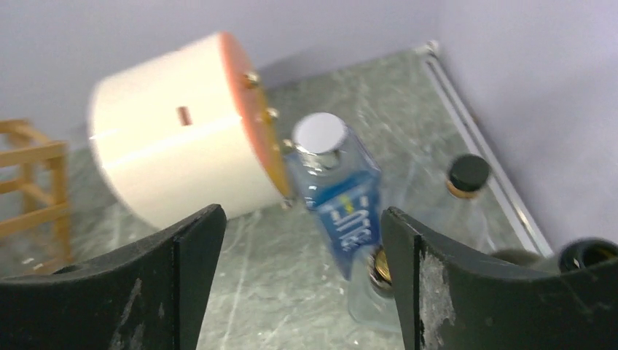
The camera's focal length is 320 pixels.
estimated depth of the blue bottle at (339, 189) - 22.5 centimetres
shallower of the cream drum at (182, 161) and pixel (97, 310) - pixel (97, 310)
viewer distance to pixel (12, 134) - 49.4 centimetres
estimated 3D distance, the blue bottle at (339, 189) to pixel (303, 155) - 3.9 centimetres
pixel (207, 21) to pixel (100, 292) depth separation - 46.2 centimetres
